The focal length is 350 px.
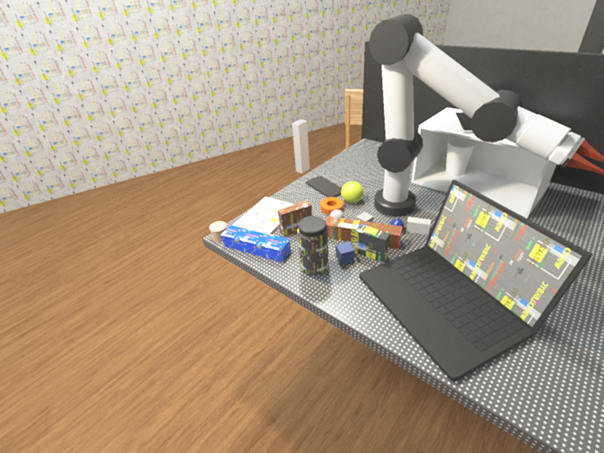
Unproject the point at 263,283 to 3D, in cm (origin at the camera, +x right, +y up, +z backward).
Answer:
(-22.8, -33.4, -202.9)

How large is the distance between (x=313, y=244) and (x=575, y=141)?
603 millimetres

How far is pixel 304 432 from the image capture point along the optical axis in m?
1.36

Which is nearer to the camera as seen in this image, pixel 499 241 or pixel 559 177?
pixel 499 241

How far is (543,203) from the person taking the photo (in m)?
1.01

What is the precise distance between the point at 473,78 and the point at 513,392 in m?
0.65

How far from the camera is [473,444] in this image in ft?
4.22

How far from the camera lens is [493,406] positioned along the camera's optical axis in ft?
1.85

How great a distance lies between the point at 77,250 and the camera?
7.899 ft

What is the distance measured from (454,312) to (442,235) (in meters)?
0.20

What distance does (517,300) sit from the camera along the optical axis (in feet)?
2.23

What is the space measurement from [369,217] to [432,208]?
21.8 centimetres

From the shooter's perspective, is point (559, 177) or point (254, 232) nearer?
point (254, 232)

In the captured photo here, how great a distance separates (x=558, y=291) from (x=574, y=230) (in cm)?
40.6

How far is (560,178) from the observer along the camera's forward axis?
3.555 ft

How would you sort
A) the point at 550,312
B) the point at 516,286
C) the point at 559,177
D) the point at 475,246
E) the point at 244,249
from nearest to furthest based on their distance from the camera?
the point at 550,312, the point at 516,286, the point at 475,246, the point at 244,249, the point at 559,177

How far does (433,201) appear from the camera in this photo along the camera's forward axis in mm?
1059

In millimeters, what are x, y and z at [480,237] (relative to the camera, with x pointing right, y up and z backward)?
(381, -23, -738)

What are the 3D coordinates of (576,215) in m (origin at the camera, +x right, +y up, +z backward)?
(0.759, 0.030, -0.958)

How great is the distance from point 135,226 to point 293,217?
2.06m

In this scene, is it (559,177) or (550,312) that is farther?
(559,177)

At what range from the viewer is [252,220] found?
40.34 inches

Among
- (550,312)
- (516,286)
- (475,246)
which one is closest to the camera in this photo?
(550,312)
